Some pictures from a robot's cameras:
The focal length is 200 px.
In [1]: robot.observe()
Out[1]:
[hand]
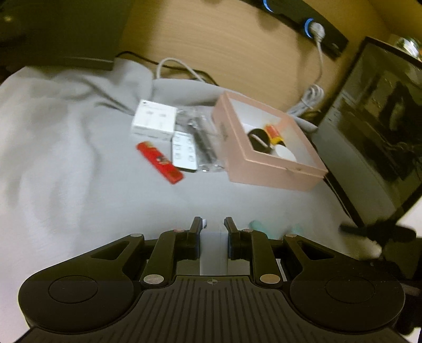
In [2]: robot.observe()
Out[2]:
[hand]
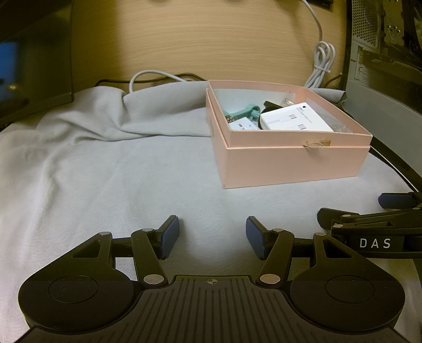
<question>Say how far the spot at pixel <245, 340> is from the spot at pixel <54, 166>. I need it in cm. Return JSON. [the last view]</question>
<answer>{"result_cm": 35.9}</answer>
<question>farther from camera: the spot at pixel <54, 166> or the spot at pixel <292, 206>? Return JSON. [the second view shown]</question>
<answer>{"result": "spot at pixel <54, 166>"}</answer>
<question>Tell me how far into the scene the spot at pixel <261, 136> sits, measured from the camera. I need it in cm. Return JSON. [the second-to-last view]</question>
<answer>{"result_cm": 37.9}</answer>
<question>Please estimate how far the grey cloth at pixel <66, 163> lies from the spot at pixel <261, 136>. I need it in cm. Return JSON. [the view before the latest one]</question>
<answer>{"result_cm": 33.7}</answer>
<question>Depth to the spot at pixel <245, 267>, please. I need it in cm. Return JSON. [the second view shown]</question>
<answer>{"result_cm": 16.7}</answer>
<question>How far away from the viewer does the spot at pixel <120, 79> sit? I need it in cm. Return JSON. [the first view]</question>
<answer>{"result_cm": 31.2}</answer>
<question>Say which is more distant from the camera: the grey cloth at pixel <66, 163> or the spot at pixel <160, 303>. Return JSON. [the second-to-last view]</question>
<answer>{"result": "grey cloth at pixel <66, 163>"}</answer>
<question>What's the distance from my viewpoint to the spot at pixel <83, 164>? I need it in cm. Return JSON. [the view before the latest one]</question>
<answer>{"result_cm": 21.3}</answer>
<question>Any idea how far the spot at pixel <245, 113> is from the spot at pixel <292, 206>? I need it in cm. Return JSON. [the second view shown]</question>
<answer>{"result_cm": 18.2}</answer>
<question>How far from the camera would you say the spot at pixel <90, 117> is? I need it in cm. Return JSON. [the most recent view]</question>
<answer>{"result_cm": 31.0}</answer>
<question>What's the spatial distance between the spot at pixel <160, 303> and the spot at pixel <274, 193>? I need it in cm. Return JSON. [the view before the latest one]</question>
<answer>{"result_cm": 31.6}</answer>
